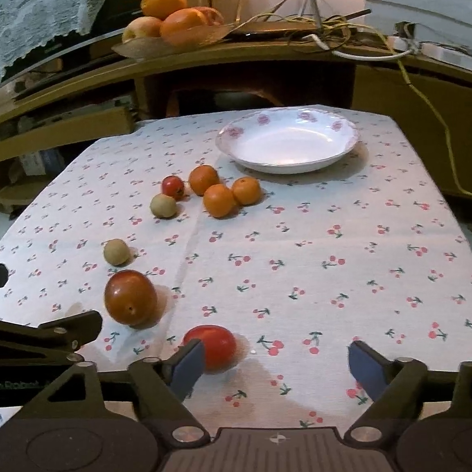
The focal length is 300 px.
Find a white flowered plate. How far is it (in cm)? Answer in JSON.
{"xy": [280, 139], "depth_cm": 39.0}
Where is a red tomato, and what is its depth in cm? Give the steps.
Position in the image: (219, 342)
Endpoints: (198, 326), (229, 366)
Span in the image = √((229 - 198)² + (366 - 326)²) = 51 px
True span ≈ 3.2 cm
Depth = focal length × true span / span in the image = 300 × 3.2 / 51 = 18.8 cm
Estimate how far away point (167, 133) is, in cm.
45.4
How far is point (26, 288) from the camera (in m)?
0.24
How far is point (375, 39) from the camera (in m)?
0.62
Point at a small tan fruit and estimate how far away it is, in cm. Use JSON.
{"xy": [116, 251], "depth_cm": 24.7}
